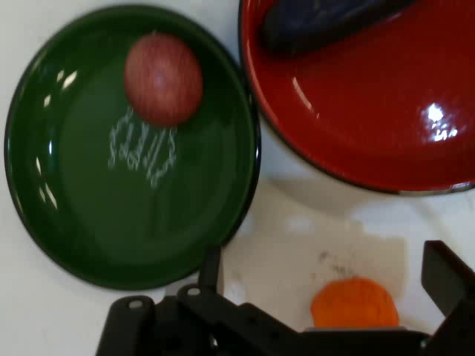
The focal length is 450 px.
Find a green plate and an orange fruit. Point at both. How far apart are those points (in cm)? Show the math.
Green plate: at (90, 214), depth ~ 40.1 cm
Orange fruit: at (353, 303), depth ~ 30.9 cm
Gap across the image ~ 21.7 cm
Depth gap = 40.1 - 30.9 = 9.2 cm
Straight-line distance = sqrt(gap across the image**2 + depth gap**2) = sqrt(21.7**2 + 9.2**2) = 23.6 cm
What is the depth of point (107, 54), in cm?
38.3
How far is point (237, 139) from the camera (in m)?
0.365
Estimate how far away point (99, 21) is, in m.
0.361
